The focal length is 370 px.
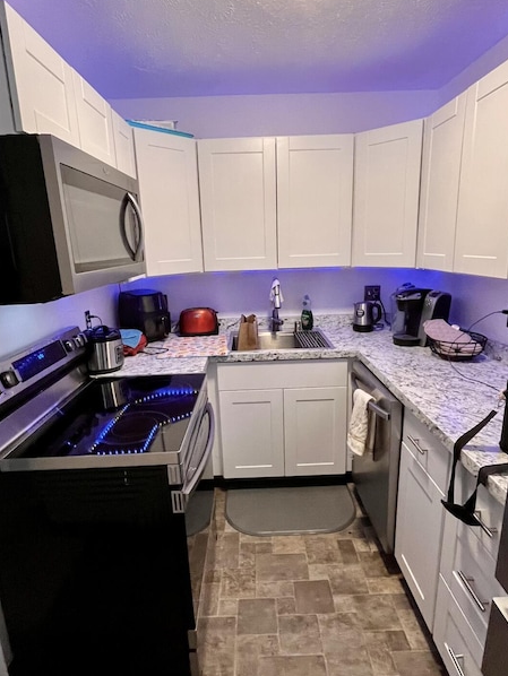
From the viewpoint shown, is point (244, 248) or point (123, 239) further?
point (244, 248)

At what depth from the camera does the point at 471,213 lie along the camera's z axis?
1703mm

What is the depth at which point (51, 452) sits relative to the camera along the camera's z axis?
3.95 feet

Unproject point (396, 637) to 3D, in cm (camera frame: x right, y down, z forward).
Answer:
(57, 119, 150)

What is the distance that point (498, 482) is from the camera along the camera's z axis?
93cm

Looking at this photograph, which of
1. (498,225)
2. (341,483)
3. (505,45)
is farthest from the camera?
(341,483)

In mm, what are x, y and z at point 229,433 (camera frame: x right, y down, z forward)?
(-156, 590, 2311)

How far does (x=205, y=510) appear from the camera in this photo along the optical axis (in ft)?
5.20

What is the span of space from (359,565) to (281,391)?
965 millimetres

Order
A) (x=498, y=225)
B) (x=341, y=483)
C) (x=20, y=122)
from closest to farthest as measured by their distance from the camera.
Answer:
(x=20, y=122) < (x=498, y=225) < (x=341, y=483)

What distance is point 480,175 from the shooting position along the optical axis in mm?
1623

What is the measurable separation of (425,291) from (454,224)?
54 cm

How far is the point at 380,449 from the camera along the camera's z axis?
1774 mm

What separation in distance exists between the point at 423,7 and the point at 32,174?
5.74 ft

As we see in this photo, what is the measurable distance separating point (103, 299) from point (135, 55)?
52.0 inches

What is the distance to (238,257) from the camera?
96.9 inches

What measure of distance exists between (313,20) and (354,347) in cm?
161

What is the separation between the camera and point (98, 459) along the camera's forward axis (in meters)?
1.16

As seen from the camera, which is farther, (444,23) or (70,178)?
(444,23)

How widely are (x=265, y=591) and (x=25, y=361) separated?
1.44 m

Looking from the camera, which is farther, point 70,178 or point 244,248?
point 244,248

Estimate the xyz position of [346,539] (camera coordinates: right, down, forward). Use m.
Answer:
(0.49, 1.08, 2.00)

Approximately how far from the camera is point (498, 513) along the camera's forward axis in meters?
0.98
